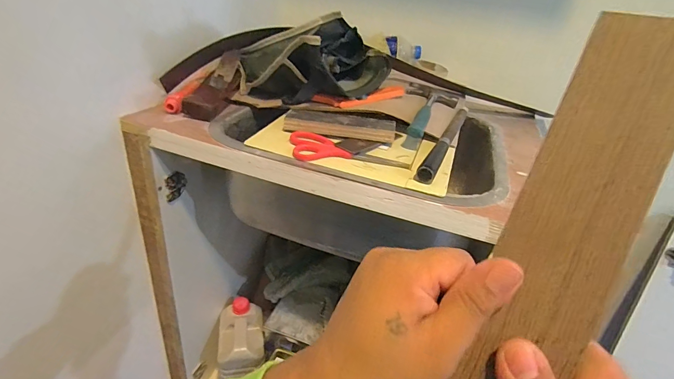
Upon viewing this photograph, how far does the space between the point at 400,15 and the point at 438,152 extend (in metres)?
0.632

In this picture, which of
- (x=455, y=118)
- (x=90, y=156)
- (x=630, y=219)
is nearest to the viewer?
(x=630, y=219)

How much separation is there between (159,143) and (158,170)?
66mm

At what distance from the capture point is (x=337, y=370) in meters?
0.190

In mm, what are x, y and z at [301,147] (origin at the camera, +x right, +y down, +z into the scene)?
(-53, -62, 536)

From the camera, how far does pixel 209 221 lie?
81.4 cm

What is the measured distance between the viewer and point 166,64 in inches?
25.30

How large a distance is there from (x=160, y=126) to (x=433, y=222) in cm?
43.7

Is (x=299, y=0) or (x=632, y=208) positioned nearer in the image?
(x=632, y=208)

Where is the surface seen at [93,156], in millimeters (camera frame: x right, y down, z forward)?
(-385, -52, 577)

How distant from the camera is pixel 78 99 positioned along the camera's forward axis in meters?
0.513

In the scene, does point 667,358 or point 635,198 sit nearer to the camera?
point 635,198

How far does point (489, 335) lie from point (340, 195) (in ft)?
1.071

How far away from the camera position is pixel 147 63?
1.972 ft

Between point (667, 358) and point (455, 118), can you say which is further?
point (667, 358)

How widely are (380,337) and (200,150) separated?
44.9 cm

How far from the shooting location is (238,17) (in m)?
0.813

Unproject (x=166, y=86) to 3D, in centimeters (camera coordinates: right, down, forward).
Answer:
(-30.3, -18.3, 64.6)

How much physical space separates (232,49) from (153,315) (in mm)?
580

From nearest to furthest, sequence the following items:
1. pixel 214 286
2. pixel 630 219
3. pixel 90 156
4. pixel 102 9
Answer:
pixel 630 219 → pixel 102 9 → pixel 90 156 → pixel 214 286

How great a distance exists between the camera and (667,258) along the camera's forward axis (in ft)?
2.888

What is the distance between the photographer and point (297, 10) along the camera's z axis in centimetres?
96.3

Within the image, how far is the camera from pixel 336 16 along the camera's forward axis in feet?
2.033
